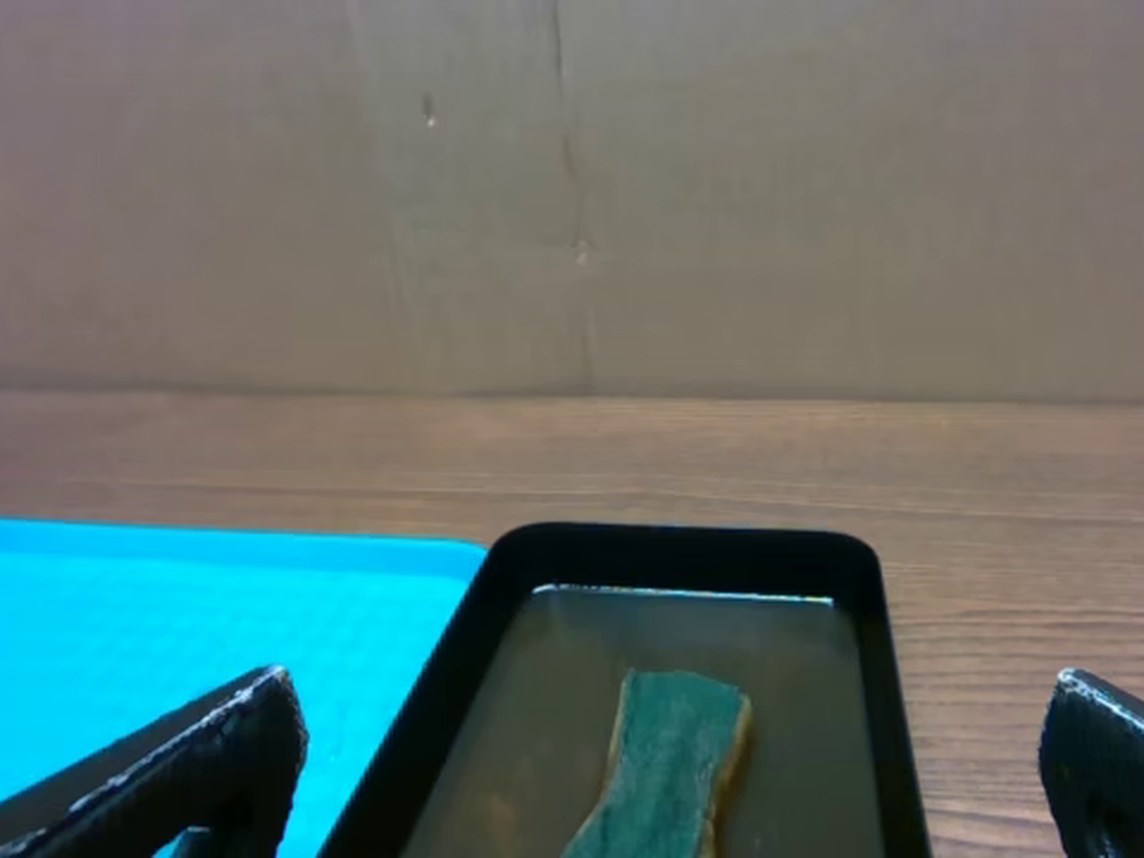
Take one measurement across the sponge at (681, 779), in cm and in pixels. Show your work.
Actual size ≈ 4.1 cm
Edge pixels: (611, 760), (726, 792)
Size in pixels = √((726 − 611)² + (792 − 760)²) = 119 px
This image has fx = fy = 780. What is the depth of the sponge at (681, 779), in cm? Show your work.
Distance from the camera = focal length × actual size ÷ size in pixels = 780 × 4.1 ÷ 119 = 26.9 cm
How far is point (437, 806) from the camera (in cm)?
29.2
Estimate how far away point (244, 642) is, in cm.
38.2
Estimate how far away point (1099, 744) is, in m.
0.082
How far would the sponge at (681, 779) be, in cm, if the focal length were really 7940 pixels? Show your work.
Distance from the camera = focal length × actual size ÷ size in pixels = 7940 × 4.1 ÷ 119 = 273.6 cm
